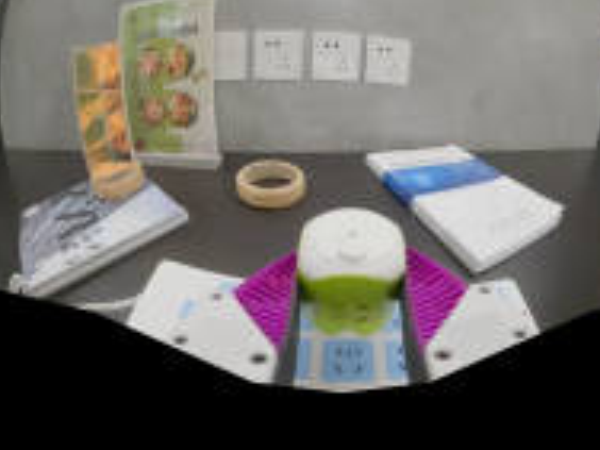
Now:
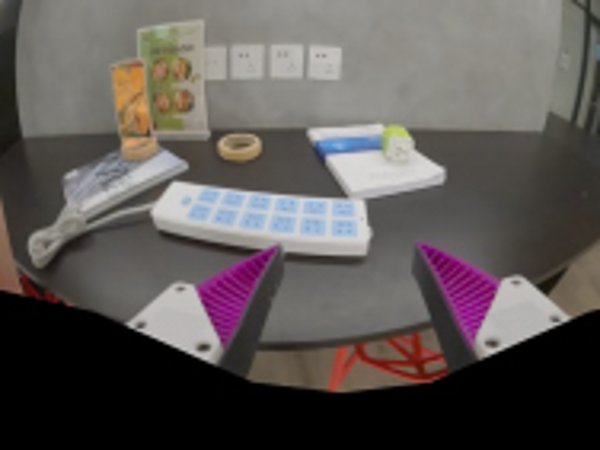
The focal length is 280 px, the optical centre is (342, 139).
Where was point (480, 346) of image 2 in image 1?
on the gripper
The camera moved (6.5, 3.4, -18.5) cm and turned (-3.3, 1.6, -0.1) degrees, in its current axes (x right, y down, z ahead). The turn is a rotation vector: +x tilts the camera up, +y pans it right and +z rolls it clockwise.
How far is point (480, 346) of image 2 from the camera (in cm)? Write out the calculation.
In image 1: it moves with the camera, so can't triangulate
Estimated depth ≈ 5.7 cm
